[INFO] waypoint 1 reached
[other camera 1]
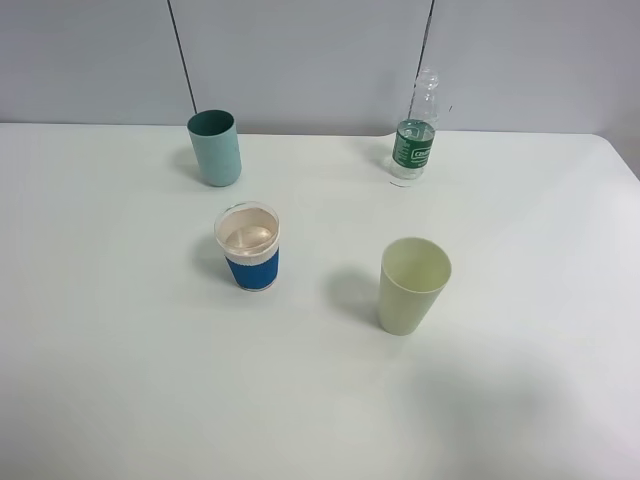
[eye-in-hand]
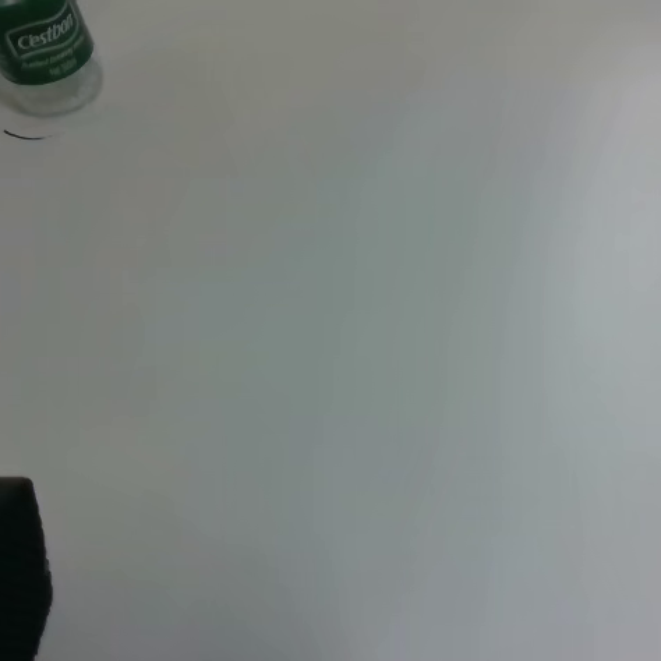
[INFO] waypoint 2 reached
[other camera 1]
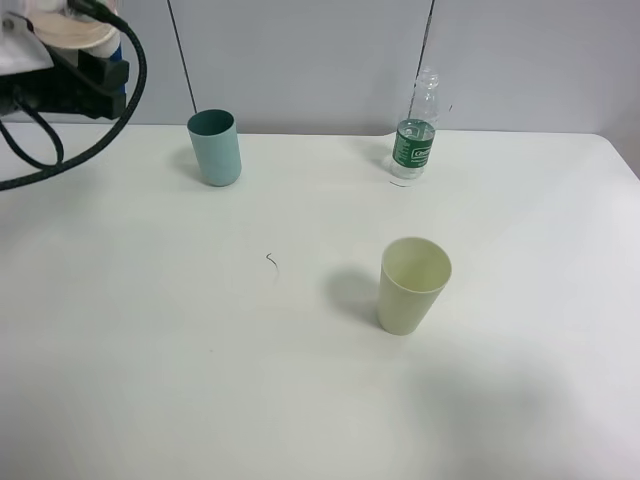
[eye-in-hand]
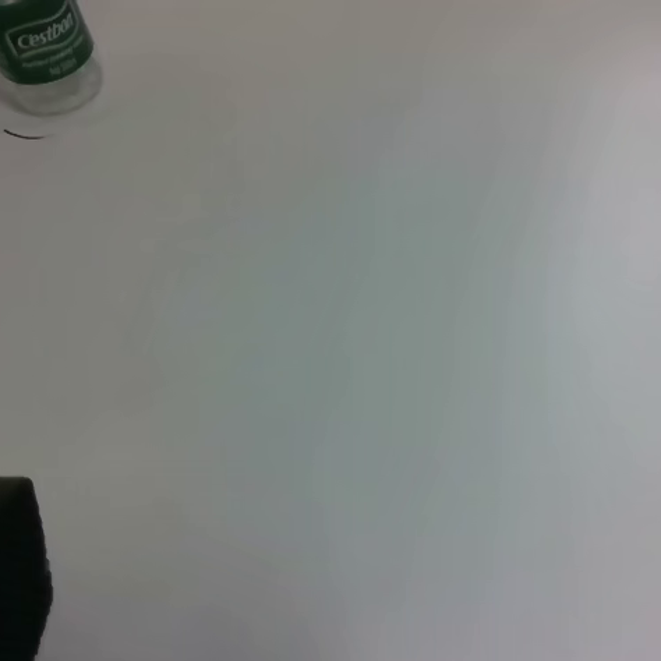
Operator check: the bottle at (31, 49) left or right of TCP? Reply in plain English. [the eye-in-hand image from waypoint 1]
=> Should be left.
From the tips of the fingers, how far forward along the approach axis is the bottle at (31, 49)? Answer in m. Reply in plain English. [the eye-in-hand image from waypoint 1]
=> 0.383 m from the fingertips.
